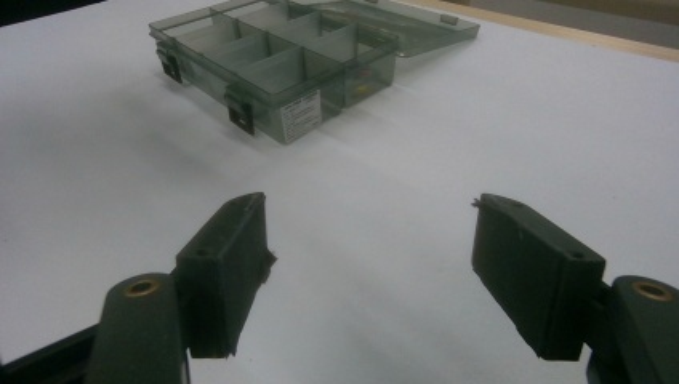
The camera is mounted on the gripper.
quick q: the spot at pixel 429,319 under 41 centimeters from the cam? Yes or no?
yes
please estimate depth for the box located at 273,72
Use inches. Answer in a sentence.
The estimated depth of the box located at 273,72 from the camera is 11 inches.
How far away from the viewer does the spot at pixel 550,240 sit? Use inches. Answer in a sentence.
Along the camera's viewing axis, the spot at pixel 550,240 is 3 inches out.
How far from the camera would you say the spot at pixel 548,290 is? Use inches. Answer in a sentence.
The range from the camera to the spot at pixel 548,290 is 3 inches.
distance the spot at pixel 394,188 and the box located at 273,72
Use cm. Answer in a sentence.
Measured in 3D, the distance from the spot at pixel 394,188 to the box located at 273,72 is 13 centimeters.
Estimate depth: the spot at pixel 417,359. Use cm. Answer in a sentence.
The spot at pixel 417,359 appears at a camera distance of 15 centimeters.
